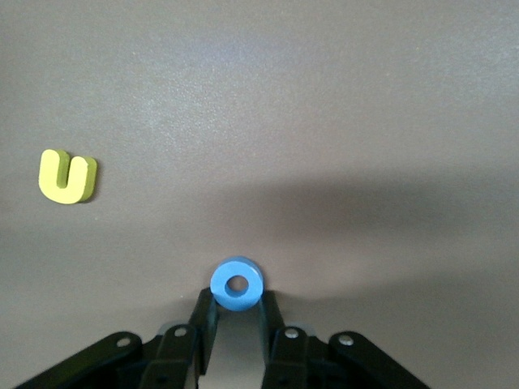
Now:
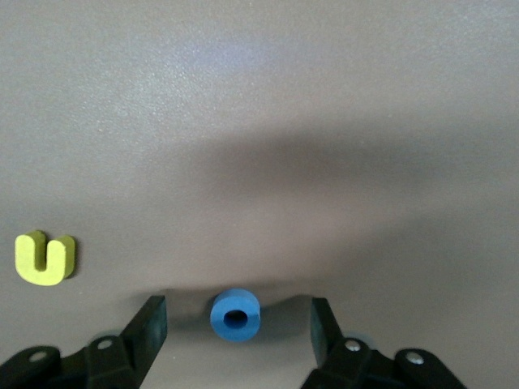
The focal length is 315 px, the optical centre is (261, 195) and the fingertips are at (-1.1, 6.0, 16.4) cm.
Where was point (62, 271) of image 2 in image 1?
[81, 189]
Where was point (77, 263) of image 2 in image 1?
[96, 187]
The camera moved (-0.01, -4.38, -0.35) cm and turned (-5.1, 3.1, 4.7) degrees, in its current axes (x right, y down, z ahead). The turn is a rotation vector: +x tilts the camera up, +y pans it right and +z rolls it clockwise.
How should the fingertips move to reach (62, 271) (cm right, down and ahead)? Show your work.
Match in image 1: (81, 189)
Lens distortion: small
Corrected for the turn = (81, 189) rotated by (5.1, -3.1, -4.7) degrees = (56, 176)
Disparity in y = 176 - 271 = -95 px
Pixels from centre = 176 - 195 = -19 px
Depth = (focal length × move down - pixels from centre × move ahead) / disparity = (315 × (-4.38) - (-19) × (-0.35)) / (-95) = (-1379.7 - 6.65) / (-95) = -1386.35 / (-95) = 14.6 cm
Right of the camera = (x - centre x) × depth / focal length = (62 - 261) × 14.6 / 315 = -9.2 cm
Down from the camera = (y - centre y) × depth / focal length = (271 - 195) × 14.6 / 315 = 3.5 cm
Offset = (right, down, depth) - fingertips = (-9.2, 3.5, 14.6) - (-1.1, 6.0, 16.4) = (-8.1, -2.5, -1.8) cm
Between the fingers? no
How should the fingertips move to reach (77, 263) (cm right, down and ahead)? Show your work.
Match in image 1: (96, 187)
Lens distortion: small
Corrected for the turn = (96, 187) rotated by (5.1, -3.1, -4.7) degrees = (72, 173)
Disparity in y = 173 - 263 = -90 px
Pixels from centre = 173 - 195 = -22 px
Depth = (focal length × move down - pixels from centre × move ahead) / disparity = (315 × (-4.38) - (-22) × (-0.35)) / (-90) = (-1379.7 - 7.7) / (-90) = -1387.4 / (-90) = 15.4 cm
Right of the camera = (x - centre x) × depth / focal length = (77 - 261) × 15.4 / 315 = -9.0 cm
Down from the camera = (y - centre y) × depth / focal length = (263 - 195) × 15.4 / 315 = 3.3 cm
Offset = (right, down, depth) - fingertips = (-9.0, 3.3, 15.4) - (-1.1, 6.0, 16.4) = (-7.9, -2.7, -1.0) cm
Between the fingers? no
